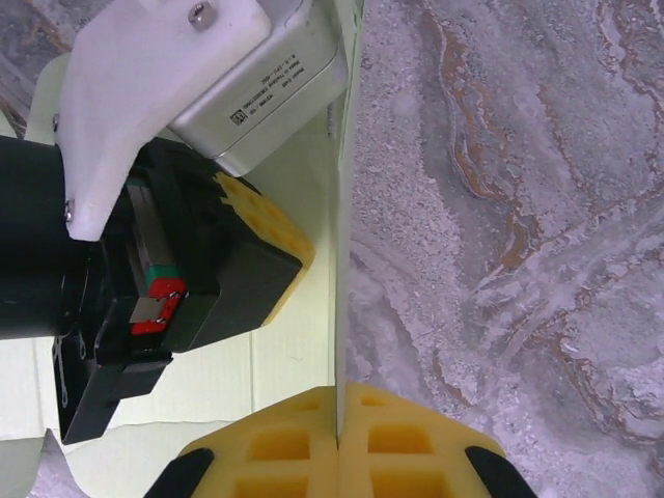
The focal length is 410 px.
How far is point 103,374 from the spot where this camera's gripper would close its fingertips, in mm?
57

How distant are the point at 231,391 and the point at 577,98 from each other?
0.756 ft

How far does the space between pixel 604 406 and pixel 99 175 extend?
272 mm

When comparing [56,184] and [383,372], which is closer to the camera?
[56,184]

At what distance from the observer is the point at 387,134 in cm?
19.8

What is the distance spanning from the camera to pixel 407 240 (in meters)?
0.21

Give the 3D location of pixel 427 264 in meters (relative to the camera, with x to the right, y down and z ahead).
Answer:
(0.049, 0.008, 0.209)

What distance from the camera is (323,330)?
0.666 ft

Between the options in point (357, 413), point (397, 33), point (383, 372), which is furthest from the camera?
point (383, 372)

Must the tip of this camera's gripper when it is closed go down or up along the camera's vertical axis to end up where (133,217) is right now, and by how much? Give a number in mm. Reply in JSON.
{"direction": "up", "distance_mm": 44}

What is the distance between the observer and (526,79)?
20.1 cm

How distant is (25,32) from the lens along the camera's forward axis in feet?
0.58

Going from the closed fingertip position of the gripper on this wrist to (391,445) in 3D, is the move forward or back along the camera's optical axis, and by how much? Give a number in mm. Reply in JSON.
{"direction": "back", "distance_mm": 21}

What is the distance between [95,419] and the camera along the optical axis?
0.11 meters

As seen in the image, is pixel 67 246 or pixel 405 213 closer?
pixel 67 246

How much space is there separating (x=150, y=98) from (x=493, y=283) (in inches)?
7.35

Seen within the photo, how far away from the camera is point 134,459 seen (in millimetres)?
203

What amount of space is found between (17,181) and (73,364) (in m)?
0.05

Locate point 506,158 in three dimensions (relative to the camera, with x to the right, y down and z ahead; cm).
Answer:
(8.8, -4.6, 20.5)

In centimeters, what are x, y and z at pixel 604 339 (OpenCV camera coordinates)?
(15.1, 5.1, 22.4)

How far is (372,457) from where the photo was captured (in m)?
0.06

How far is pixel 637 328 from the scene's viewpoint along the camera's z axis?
22.5cm

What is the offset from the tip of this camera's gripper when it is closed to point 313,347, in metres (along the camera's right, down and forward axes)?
(-0.011, 0.014, 0.111)

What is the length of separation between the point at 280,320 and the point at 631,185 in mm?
198

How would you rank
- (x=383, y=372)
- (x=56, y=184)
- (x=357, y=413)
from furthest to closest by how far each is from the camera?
1. (x=383, y=372)
2. (x=56, y=184)
3. (x=357, y=413)

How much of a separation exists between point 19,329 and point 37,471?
153 millimetres

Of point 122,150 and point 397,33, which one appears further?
point 397,33
